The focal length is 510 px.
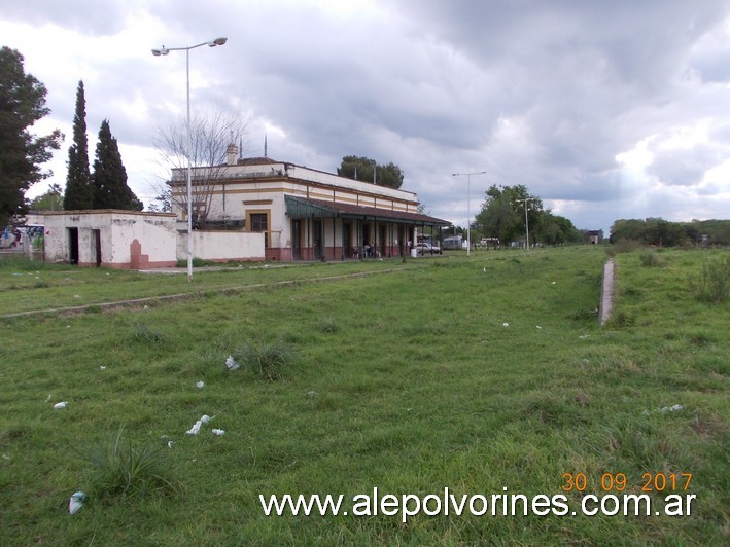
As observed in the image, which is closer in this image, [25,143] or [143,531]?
[143,531]

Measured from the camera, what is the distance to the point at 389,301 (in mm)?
12852

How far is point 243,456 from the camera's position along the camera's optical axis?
12.9 ft

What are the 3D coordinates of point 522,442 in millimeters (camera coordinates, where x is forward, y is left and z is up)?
(3550, -1093, -1175)

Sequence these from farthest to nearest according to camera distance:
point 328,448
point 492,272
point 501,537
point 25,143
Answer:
point 25,143
point 492,272
point 328,448
point 501,537

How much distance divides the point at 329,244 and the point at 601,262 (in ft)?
66.2

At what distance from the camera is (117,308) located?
35.1ft

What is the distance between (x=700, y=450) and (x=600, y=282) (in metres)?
14.2

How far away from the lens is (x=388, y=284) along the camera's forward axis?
15.8 m

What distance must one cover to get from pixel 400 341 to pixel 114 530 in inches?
232

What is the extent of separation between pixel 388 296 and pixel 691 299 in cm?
680

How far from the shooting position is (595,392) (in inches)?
189

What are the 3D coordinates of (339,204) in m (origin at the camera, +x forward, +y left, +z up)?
(38.97, 1.96, 5.29)

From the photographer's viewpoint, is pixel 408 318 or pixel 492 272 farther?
pixel 492 272

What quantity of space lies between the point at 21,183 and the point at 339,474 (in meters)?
29.1

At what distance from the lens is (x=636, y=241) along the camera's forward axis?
44335mm

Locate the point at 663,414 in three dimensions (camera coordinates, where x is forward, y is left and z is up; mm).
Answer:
(4006, -2337, -1108)

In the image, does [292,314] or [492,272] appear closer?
[292,314]

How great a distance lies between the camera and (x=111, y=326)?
29.0ft

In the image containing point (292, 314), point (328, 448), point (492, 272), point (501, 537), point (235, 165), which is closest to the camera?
point (501, 537)

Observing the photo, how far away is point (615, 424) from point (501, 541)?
170 centimetres

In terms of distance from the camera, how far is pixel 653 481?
116 inches

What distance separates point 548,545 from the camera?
249 centimetres
